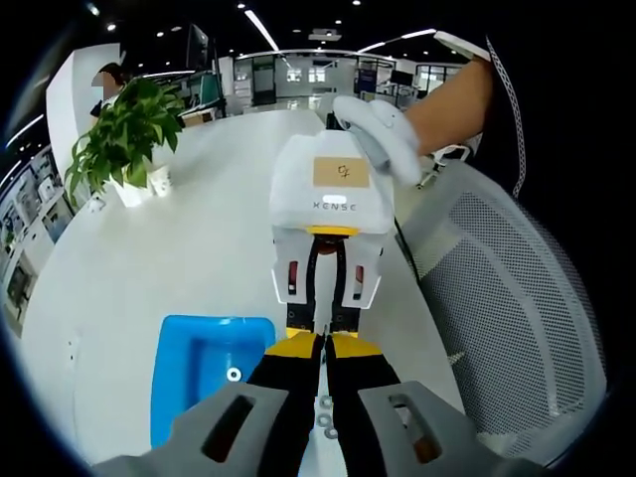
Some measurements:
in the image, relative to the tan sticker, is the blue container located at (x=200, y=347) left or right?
left
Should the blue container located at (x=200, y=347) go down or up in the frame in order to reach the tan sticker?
up
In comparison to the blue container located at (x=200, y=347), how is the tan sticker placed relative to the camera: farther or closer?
closer
